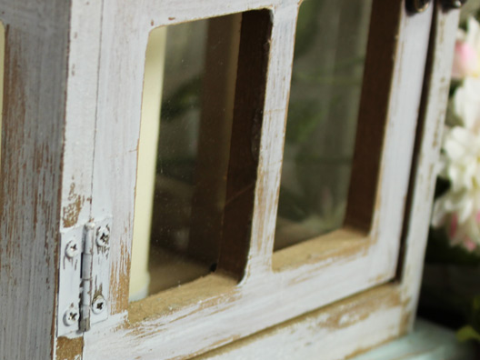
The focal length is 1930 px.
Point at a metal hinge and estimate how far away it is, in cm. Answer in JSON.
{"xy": [84, 277], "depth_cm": 47.2}
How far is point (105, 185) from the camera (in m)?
0.468
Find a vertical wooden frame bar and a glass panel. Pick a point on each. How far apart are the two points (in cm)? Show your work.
Vertical wooden frame bar: pixel (258, 141), depth ≈ 50.3 cm
Glass panel: pixel (184, 152), depth ≈ 49.8 cm
Offset across the image ≈ 2.0 cm
Depth offset = 50.3 - 49.8 = 0.5 cm
Straight-line distance = √(offset across the image² + depth offset²) = √(2.0² + 0.5²) = 2.1 cm
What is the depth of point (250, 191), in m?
0.510
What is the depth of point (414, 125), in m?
0.558
